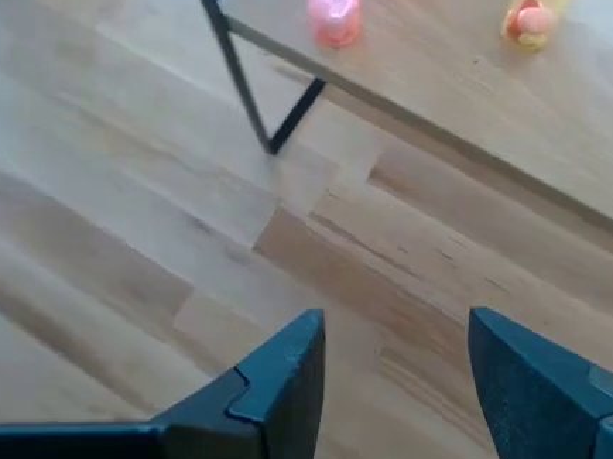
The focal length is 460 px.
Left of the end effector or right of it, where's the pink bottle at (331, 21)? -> left
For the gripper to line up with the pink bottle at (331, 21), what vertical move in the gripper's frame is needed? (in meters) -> 0.08 m up
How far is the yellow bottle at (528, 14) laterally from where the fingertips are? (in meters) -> 0.06 m to the right
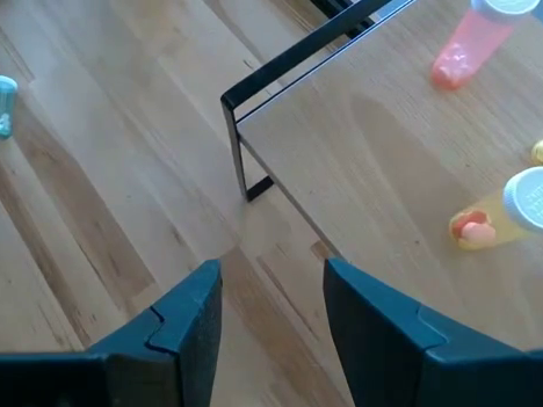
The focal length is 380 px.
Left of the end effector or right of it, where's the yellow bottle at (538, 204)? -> right
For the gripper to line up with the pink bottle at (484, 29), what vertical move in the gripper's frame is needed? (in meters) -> 0.07 m up
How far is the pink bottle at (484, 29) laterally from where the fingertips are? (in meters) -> 0.11 m to the right
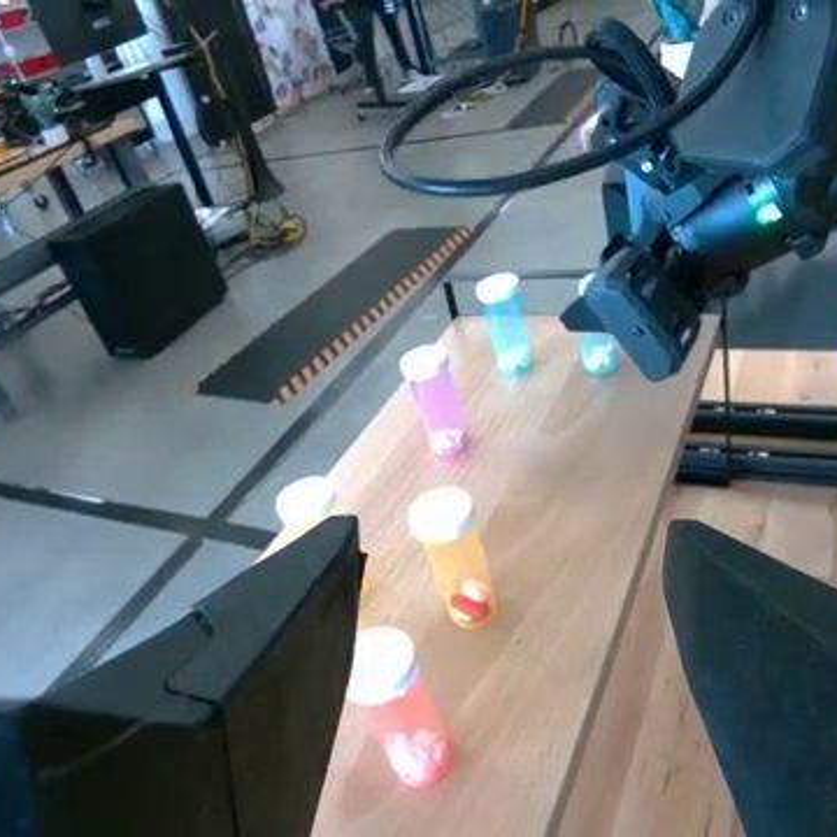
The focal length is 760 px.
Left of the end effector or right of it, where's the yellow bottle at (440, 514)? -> left
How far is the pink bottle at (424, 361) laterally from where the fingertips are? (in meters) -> 0.03 m to the left
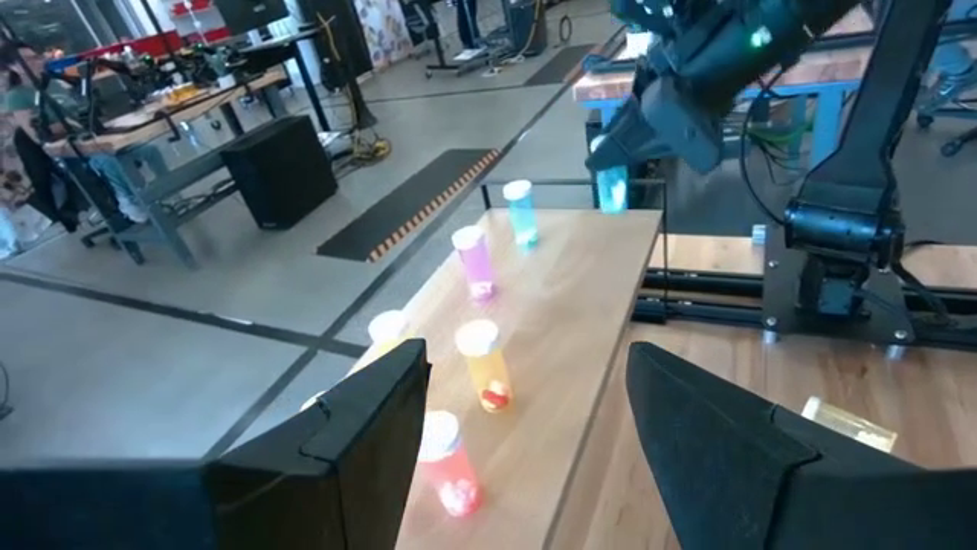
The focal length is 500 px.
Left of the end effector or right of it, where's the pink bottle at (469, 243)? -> left
